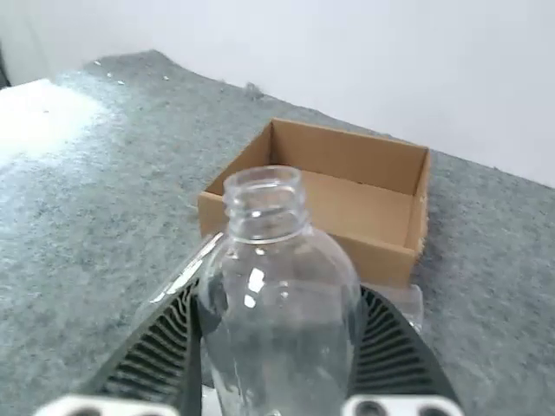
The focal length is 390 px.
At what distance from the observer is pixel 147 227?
0.347 metres

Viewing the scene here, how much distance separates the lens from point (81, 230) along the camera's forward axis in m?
0.343

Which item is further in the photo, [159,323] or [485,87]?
[485,87]

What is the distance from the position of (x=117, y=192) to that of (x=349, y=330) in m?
0.340

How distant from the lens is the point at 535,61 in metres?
0.406

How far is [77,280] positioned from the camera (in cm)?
29.9

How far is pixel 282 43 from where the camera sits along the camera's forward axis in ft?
1.871

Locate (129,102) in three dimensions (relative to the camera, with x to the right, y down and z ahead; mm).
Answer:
(-230, -156, 578)

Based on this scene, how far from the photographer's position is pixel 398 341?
95 millimetres

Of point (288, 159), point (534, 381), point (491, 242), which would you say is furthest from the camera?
point (288, 159)

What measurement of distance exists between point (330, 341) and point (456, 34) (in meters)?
0.438

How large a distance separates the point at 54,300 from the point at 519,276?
34.0 centimetres

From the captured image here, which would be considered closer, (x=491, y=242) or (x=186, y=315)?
(x=186, y=315)

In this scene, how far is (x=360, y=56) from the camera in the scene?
20.19 inches

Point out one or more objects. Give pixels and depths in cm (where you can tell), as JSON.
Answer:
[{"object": "box", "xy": [338, 204], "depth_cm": 39.3}, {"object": "clear open-necked bottle", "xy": [277, 295]}]

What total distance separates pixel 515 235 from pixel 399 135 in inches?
9.67

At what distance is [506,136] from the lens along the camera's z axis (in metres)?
0.457

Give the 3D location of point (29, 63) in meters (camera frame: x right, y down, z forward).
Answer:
(-0.663, -0.377, 1.012)
